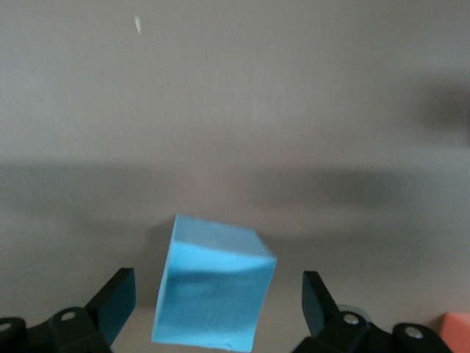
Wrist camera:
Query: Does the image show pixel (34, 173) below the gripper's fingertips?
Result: No.
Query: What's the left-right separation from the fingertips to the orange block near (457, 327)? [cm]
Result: right by 21.1
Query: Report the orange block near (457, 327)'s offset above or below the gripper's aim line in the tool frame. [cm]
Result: down by 8.1
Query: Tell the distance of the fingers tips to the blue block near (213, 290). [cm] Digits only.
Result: 0.9
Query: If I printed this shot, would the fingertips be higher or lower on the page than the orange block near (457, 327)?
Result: Higher.
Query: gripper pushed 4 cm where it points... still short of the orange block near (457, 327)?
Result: Yes.
